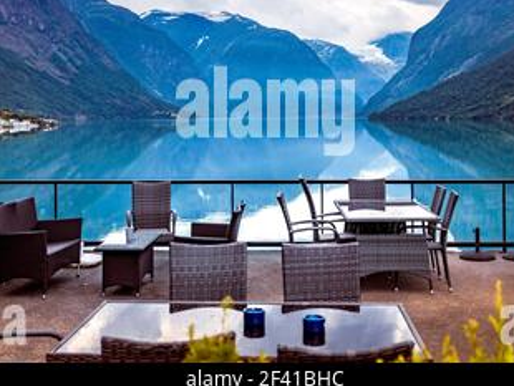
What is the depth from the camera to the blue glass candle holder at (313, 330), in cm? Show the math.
Edges: (313, 314), (313, 346)
Actual span across the view ≈ 14.0 cm
Span in pixels = 346 - 314 = 32 px
Focal length ≈ 660 px
Distance from the camera = focal length * actual span / span in pixels = 660 * 14.0 / 32 = 288.8 cm
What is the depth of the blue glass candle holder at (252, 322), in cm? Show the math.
Edges: (254, 306), (254, 338)
Actual span across the view ≈ 14.0 cm
Span in pixels = 338 - 306 = 32 px
Distance from the camera = focal length * actual span / span in pixels = 660 * 14.0 / 32 = 288.8 cm
